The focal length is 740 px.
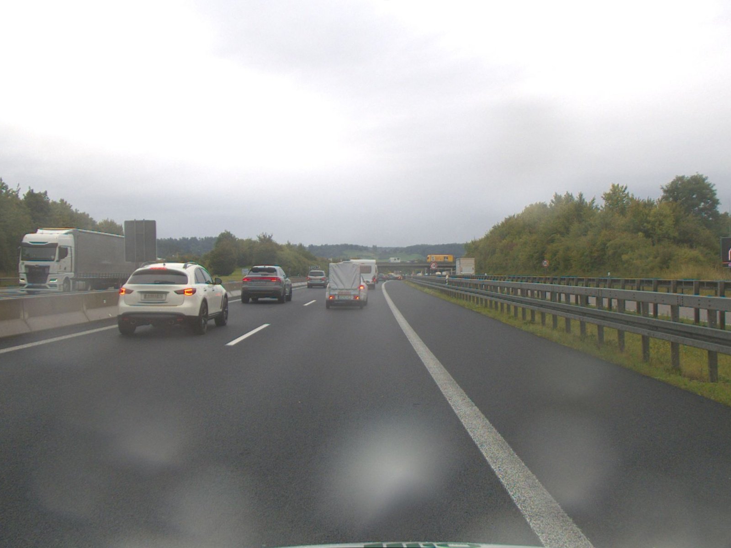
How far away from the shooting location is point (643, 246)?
202ft

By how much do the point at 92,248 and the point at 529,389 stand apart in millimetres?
46843

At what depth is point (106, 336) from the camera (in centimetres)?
1680

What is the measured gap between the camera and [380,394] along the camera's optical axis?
9.20 metres

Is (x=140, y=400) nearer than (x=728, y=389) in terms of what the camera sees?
Yes

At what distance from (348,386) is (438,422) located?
230cm

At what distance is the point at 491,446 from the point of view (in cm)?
653

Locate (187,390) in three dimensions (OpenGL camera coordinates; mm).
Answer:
(-2276, -1420, -9503)

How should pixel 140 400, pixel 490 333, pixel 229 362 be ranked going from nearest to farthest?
pixel 140 400 → pixel 229 362 → pixel 490 333

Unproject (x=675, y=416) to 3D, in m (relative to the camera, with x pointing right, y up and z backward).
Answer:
(3.34, -1.46, -7.86)

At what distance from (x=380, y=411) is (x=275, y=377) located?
2895 millimetres

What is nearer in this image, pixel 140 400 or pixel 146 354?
pixel 140 400

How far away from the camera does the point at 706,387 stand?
992 cm

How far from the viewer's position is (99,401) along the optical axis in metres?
8.74

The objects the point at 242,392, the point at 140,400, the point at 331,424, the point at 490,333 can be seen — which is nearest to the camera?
the point at 331,424

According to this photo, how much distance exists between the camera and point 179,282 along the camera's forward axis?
1657cm

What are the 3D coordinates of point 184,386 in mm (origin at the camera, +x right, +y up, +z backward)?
(-2403, -1415, -9856)

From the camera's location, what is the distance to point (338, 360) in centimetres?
1266

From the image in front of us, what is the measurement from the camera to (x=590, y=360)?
511 inches

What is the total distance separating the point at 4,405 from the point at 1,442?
1671 mm

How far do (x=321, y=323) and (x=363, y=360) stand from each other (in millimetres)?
8677

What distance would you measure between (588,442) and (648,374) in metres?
4.97

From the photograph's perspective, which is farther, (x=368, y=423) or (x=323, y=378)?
(x=323, y=378)
